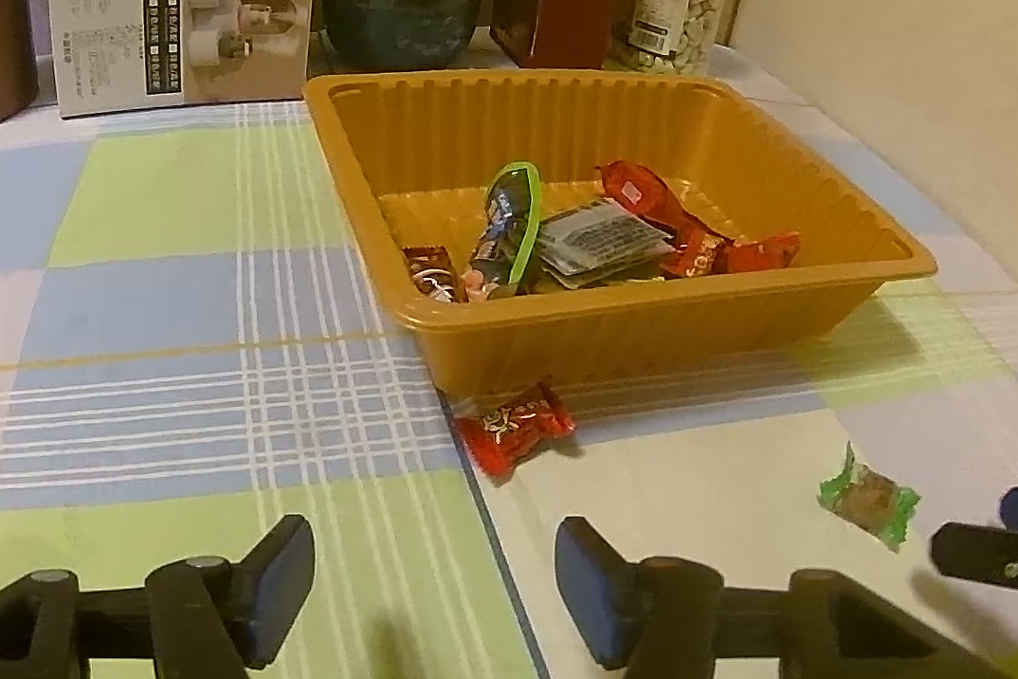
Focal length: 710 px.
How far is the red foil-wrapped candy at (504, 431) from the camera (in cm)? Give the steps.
Physical size ≈ 3.9 cm
Edges: (469, 454), (558, 397)
Size in pixels = √((558 − 469)² + (454 − 397)²) = 106 px
Distance = focal length × physical size ÷ size in pixels = 710 × 3.9 ÷ 106 = 26.1 cm
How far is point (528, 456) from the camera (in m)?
0.263
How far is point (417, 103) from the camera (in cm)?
36.7
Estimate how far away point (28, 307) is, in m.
0.292
